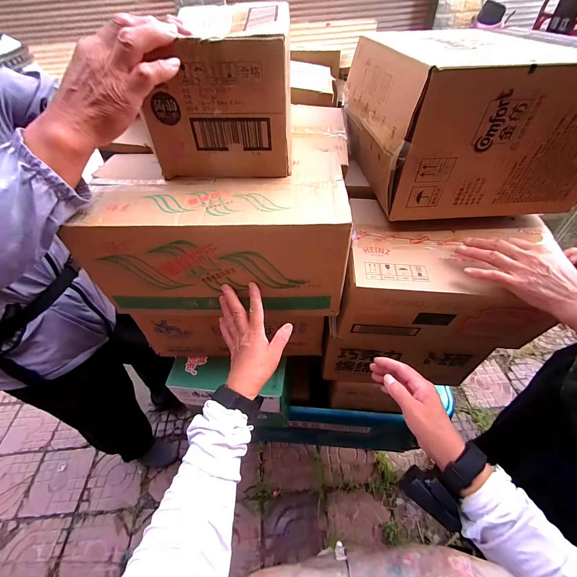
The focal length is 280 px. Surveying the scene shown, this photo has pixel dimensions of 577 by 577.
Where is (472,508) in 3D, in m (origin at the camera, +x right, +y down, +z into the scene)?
(0.210, 0.251, 0.321)

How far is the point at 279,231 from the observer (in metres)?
0.37

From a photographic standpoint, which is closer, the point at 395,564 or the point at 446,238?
the point at 395,564

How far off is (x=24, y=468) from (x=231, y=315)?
1.59 metres

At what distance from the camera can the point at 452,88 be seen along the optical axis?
1.165ft

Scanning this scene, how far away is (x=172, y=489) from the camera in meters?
0.34

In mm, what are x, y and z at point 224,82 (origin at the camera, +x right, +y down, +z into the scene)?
(-81, -258, 353)

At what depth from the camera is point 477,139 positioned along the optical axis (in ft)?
1.33

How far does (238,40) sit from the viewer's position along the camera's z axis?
0.32 m

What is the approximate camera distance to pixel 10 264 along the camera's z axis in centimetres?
36.0

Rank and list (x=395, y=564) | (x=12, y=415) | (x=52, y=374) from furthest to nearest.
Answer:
(x=12, y=415), (x=52, y=374), (x=395, y=564)

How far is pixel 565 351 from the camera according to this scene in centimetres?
69.0

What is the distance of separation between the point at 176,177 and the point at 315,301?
0.988ft

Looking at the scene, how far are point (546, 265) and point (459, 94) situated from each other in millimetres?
263

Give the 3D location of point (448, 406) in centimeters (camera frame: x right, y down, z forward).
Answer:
(47.0, 34.6, 82.4)

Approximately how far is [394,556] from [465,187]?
50.1 centimetres

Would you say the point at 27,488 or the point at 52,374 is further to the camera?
the point at 27,488

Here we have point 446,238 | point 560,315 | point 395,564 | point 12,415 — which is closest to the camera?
point 395,564

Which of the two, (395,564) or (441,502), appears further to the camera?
(441,502)

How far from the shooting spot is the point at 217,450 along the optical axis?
1.128ft

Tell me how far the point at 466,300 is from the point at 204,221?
41.7cm

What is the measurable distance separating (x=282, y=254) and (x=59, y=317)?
1.969ft

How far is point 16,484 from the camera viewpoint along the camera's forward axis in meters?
1.24
